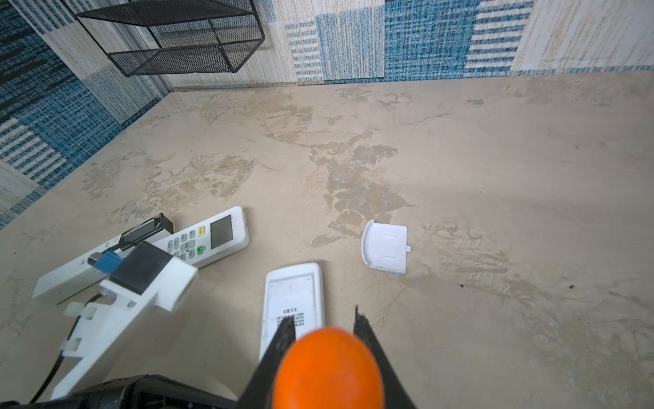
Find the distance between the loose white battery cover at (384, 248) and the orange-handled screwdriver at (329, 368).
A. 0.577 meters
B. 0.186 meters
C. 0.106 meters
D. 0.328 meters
B

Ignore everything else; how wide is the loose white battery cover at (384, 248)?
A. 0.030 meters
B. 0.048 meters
B

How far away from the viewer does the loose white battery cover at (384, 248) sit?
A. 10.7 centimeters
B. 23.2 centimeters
B

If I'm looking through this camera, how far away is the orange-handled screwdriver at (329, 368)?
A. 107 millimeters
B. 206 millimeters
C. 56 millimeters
C

